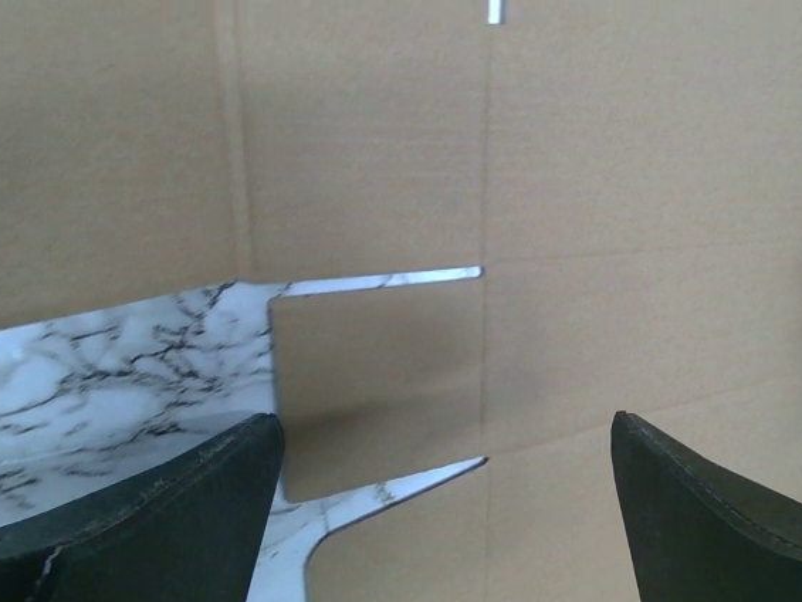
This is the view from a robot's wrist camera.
**Question:** Give the distance from the end effector fingertips to the cardboard at pixel (694, 163). Report lengths in metres. Leave out the unit.
**Answer:** 0.123

